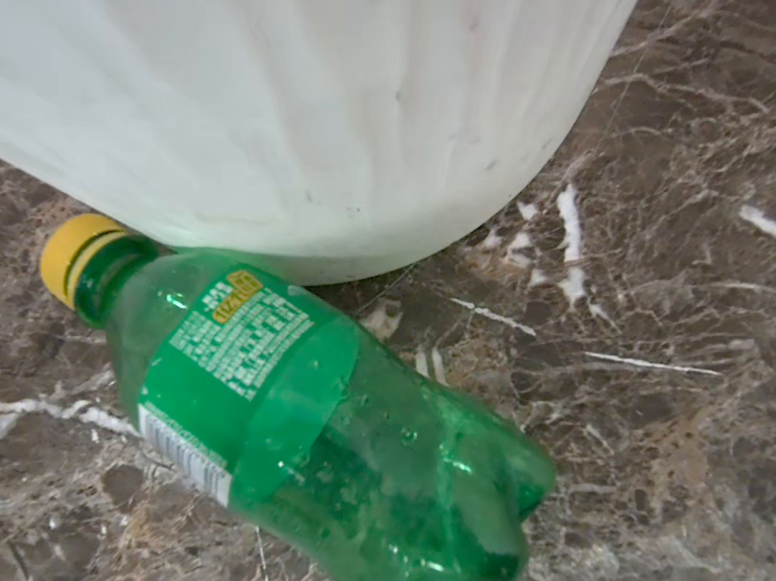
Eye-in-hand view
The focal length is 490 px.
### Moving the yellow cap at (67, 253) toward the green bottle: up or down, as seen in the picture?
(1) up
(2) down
(2) down

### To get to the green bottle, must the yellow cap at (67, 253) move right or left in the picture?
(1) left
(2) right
(2) right

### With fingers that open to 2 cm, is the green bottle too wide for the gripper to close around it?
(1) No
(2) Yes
(2) Yes

